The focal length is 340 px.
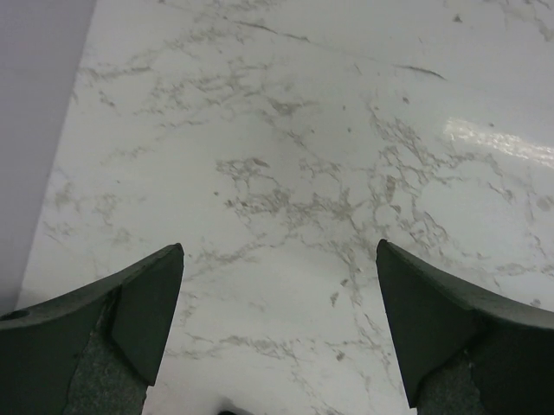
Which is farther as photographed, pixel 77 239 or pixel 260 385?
pixel 77 239

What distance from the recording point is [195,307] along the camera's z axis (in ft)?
1.296

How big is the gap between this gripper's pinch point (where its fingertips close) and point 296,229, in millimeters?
212

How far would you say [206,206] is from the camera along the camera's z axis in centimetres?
38.5

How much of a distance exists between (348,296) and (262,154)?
0.574 ft

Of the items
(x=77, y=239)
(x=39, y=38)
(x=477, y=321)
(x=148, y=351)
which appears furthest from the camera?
(x=77, y=239)

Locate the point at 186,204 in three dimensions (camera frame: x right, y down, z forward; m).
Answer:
(-0.110, -0.005, 0.391)

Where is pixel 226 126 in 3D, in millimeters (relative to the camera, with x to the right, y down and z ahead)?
(-61, -91, 375)

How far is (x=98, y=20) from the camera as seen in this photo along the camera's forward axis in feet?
1.345

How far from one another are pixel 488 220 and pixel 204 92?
1.049 feet

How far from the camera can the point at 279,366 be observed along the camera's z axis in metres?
0.373

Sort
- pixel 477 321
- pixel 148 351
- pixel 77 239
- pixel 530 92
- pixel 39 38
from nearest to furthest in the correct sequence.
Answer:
pixel 477 321 → pixel 148 351 → pixel 530 92 → pixel 39 38 → pixel 77 239

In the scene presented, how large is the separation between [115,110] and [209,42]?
14.2cm

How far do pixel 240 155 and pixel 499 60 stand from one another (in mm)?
264

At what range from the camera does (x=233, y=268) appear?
38.1 centimetres

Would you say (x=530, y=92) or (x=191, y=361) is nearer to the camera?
(x=530, y=92)

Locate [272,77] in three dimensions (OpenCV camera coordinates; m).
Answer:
(-0.010, -0.140, 0.359)

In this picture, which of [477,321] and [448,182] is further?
[448,182]

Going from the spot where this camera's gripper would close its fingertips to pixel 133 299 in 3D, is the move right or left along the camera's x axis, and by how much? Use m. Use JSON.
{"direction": "left", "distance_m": 0.043}

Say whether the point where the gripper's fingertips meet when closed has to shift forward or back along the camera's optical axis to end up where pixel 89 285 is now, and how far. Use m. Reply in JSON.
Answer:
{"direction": "back", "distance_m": 0.051}

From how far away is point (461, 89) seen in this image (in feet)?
1.031

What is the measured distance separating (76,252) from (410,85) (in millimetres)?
441

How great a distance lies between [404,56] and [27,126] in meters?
0.423

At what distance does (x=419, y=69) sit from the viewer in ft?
1.058

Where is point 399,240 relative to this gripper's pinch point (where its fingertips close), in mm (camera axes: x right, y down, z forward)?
(118, 13, 186)

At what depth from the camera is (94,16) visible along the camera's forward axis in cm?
41.1

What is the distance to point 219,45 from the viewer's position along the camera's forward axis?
37.2 cm
